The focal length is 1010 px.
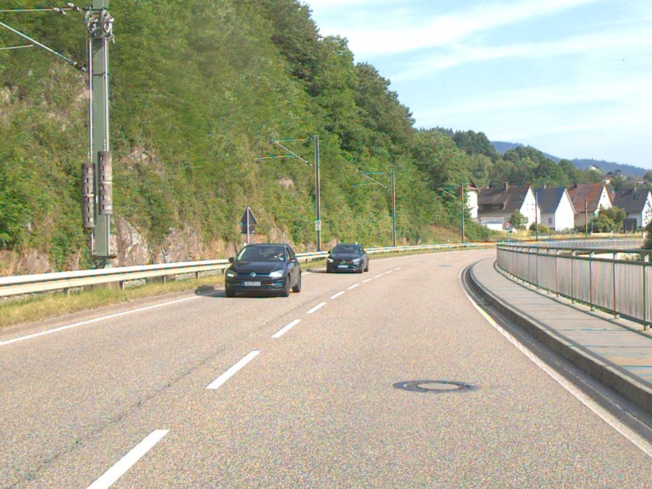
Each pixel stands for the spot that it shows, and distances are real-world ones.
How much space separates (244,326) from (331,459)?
37.5 ft

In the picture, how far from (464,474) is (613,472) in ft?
3.41

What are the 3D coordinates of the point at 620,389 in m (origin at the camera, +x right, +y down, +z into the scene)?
(3.16, 1.49, 10.68)

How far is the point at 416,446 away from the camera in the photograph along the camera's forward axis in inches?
304

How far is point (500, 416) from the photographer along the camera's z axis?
9126 mm

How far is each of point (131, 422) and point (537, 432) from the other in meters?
3.38

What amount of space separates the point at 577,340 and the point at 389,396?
5.13 m

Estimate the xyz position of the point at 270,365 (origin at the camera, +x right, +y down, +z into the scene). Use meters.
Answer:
(-0.69, 1.44, 12.66)

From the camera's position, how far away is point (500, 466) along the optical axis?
6987 mm

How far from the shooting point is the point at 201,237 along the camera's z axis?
199 feet

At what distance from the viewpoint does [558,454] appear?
291 inches

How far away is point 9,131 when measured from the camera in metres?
38.9

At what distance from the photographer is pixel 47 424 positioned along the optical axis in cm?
865

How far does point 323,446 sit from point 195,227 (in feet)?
174

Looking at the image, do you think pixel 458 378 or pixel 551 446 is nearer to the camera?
pixel 551 446

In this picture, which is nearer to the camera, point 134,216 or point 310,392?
point 310,392

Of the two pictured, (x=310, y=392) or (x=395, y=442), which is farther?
(x=310, y=392)

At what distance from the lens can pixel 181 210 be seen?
191ft

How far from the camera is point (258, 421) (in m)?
8.77

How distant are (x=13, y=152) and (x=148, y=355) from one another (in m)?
24.8

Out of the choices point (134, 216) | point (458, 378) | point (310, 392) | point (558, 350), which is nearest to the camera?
point (310, 392)

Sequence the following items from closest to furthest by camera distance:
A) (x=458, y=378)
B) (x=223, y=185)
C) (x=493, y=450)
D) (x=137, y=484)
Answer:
(x=137, y=484)
(x=493, y=450)
(x=458, y=378)
(x=223, y=185)

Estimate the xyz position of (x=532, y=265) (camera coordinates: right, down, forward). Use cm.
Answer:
(624, 61, 3021)
